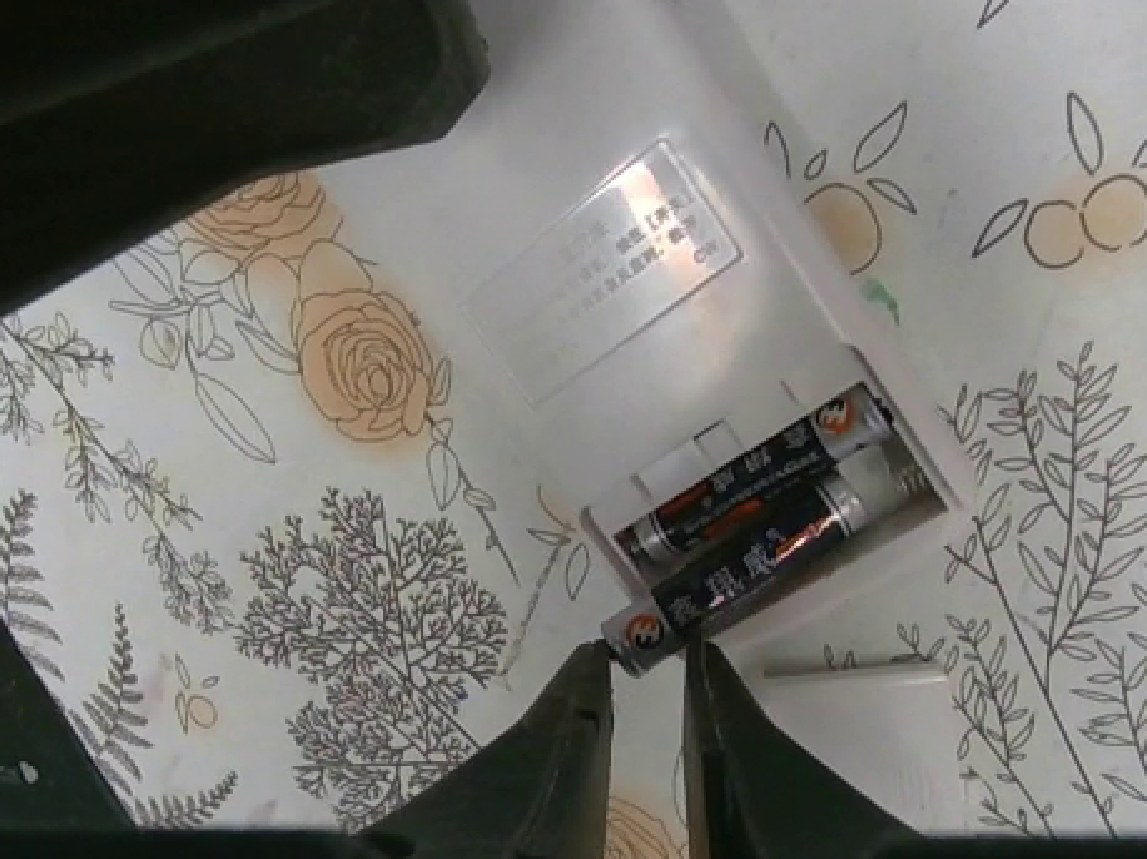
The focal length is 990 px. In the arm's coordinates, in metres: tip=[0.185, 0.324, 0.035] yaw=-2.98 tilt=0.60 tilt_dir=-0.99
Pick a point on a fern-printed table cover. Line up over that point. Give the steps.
Fern-printed table cover: at (1133, 169)
Where the gripper would land: (647, 663)
Gap right in the image ≈ 0.060 m
Gap up in the image ≈ 0.071 m
Image right, in the arm's axes = (cos(yaw), sin(yaw)) = (cos(-2.98), sin(-2.98)) = (-0.987, -0.161)
Image up, in the arm's axes = (-sin(yaw), cos(yaw)) = (0.161, -0.987)
Move = gap right × image right + gap up × image up = 0.060 × (-0.987, -0.161) + 0.071 × (0.161, -0.987) = (-0.048, -0.080) m
New position = tip + move = (0.185, 0.324) + (-0.048, -0.080) = (0.137, 0.244) m
Length of the move = √((-0.048)² + (-0.080)²) = 0.093 m
Already lined up (within 0.02 m)? 0.093 ≥ 0.02, so no
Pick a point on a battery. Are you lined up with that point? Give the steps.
Battery: at (802, 452)
Where the gripper would land: (647, 663)
Gap right in the image ≈ 0.021 m
Gap up in the image ≈ 0.033 m
Image right, in the arm's axes = (cos(yaw), sin(yaw)) = (cos(-2.98), sin(-2.98)) = (-0.987, -0.161)
Image up, in the arm's axes = (-sin(yaw), cos(yaw)) = (0.161, -0.987)
Move = gap right × image right + gap up × image up = 0.021 × (-0.987, -0.161) + 0.033 × (0.161, -0.987) = (-0.015, -0.036) m
New position = tip + move = (0.185, 0.324) + (-0.015, -0.036) = (0.170, 0.288) m
Length of the move = √((-0.015)² + (-0.036)²) = 0.039 m
Lined up (within 0.02 m)? 0.039 ≥ 0.02, so no
